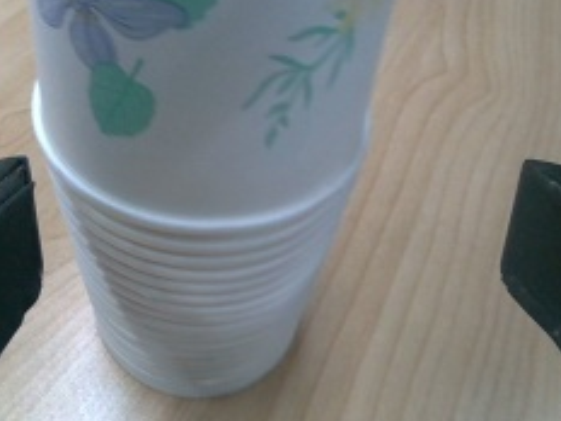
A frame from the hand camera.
distance from camera to the surface at x=134, y=180 (centimeters): 8.8
camera-nearest of the surface at x=168, y=153 and the surface at x=467, y=114: surface at x=168, y=153
camera-to-surface at x=146, y=352 distance (centimeters): 14.5
which farther the surface at x=412, y=204 or the surface at x=446, y=400: surface at x=412, y=204
the surface at x=376, y=177 distance to camera (centimeters): 23.7
the surface at x=146, y=352 to the surface at x=168, y=153 dist (centimeters): 8.2
